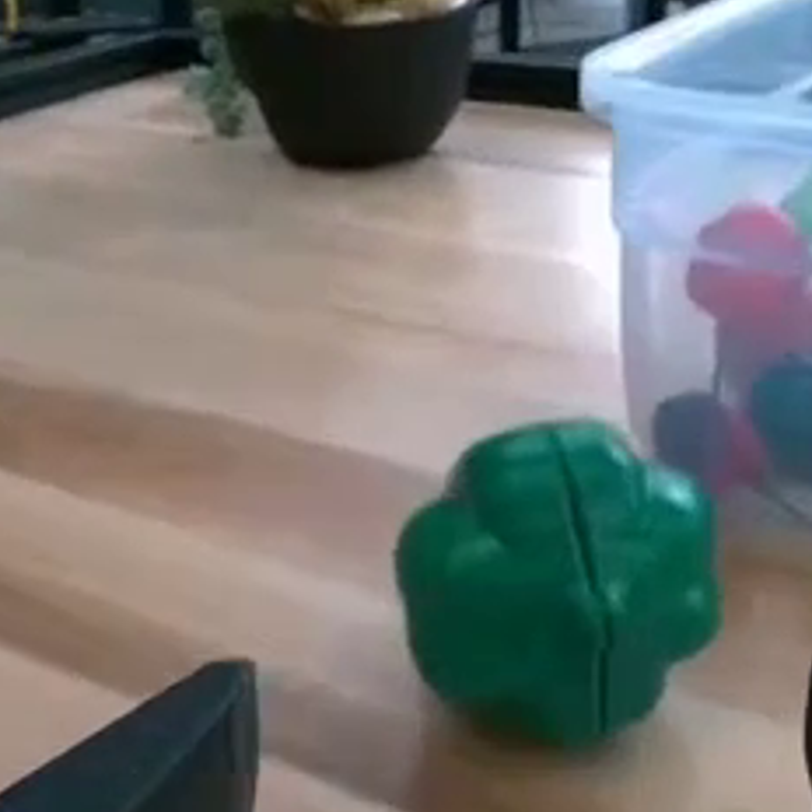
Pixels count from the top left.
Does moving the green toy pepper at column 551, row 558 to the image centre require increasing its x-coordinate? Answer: no
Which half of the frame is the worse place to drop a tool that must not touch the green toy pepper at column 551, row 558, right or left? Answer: right
